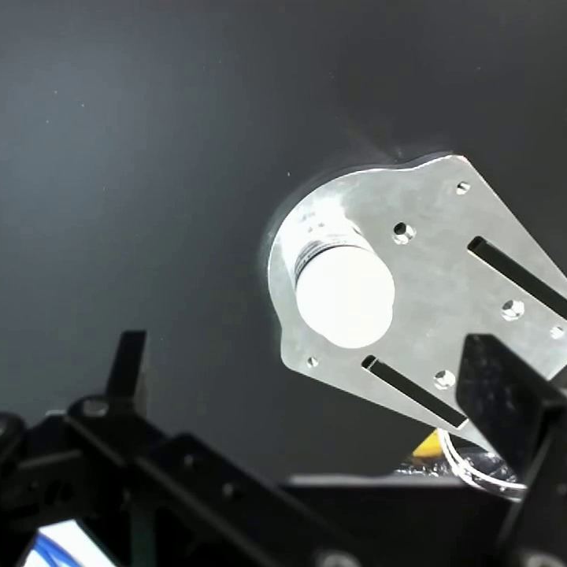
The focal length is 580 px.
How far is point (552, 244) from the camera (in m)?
0.414
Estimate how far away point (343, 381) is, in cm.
44.0
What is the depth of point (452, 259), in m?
0.401
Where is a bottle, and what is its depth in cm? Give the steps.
Location: (346, 297)
Opposite edges: (294, 282), (394, 282)
Apparent span = 394 - 294 = 100 px
Physical span ≈ 5.6 cm
Depth = focal length × physical span / apparent span = 580 × 5.6 / 100 = 32.5 cm
